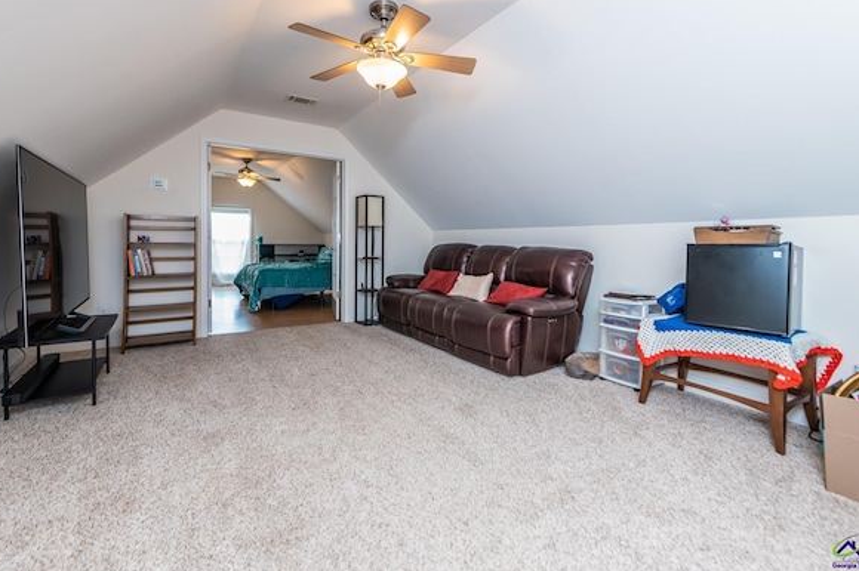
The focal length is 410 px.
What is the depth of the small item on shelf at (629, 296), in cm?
301.8
